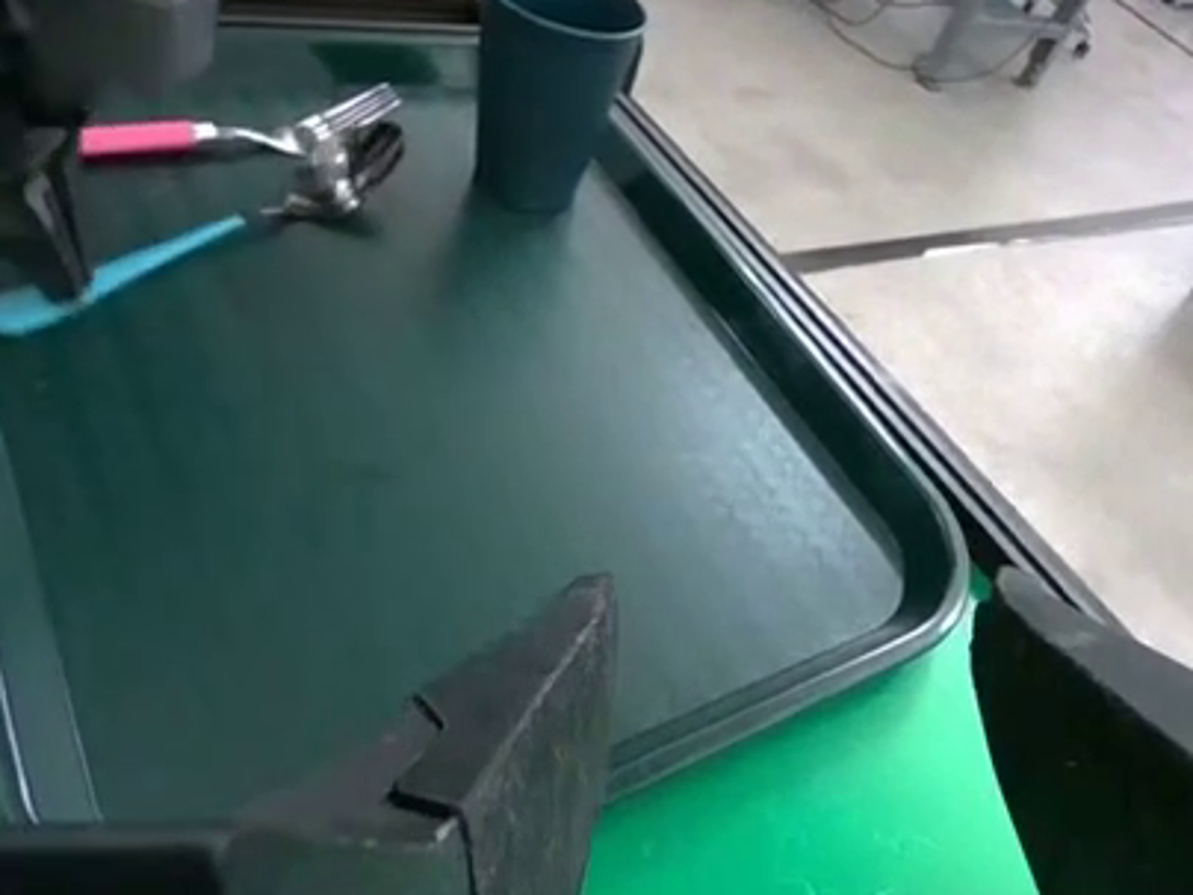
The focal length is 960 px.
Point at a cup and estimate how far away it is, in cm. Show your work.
Location: (559, 51)
Edges: (481, 82), (622, 87)
Size in the image = √((622 − 481)² + (87 − 82)²) = 141 px
Actual size ≈ 6.9 cm
Depth = focal length × actual size ÷ size in the image = 960 × 6.9 ÷ 141 = 47.0 cm
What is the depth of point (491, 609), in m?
0.343
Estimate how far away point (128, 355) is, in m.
0.367
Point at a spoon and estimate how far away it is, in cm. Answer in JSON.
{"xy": [355, 158], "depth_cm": 49.2}
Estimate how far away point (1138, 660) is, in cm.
7.9
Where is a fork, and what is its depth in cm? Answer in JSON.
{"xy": [125, 140], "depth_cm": 44.4}
